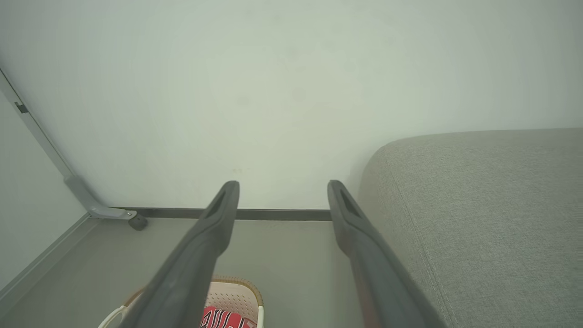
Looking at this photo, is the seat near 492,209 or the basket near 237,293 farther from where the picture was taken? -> basket
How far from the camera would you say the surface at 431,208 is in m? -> 0.299
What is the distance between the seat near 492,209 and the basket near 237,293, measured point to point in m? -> 0.467
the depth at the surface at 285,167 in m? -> 0.650
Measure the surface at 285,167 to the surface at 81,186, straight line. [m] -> 0.775
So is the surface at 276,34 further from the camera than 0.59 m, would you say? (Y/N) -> N.
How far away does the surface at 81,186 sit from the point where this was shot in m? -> 0.800
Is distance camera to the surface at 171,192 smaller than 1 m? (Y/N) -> Y.
